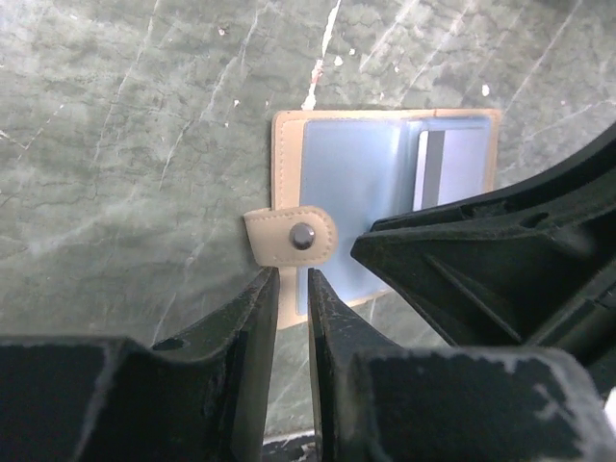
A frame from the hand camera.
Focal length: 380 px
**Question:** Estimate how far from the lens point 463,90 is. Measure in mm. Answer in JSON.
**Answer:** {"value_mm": 216}

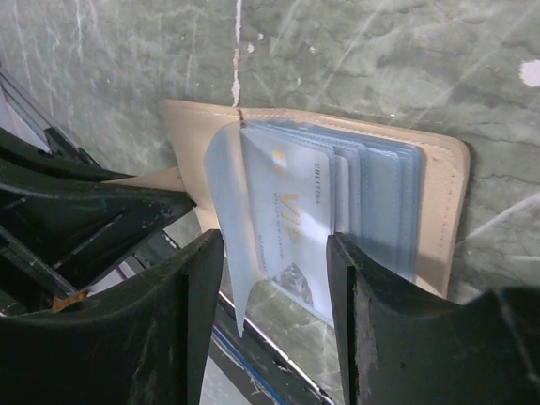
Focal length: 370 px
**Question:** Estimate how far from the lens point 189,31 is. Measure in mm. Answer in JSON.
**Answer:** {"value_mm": 191}

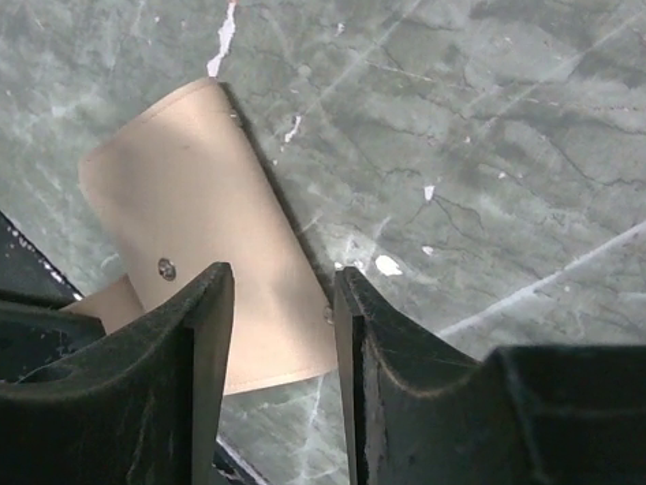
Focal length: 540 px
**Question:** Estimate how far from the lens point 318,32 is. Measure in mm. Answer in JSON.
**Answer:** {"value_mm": 152}

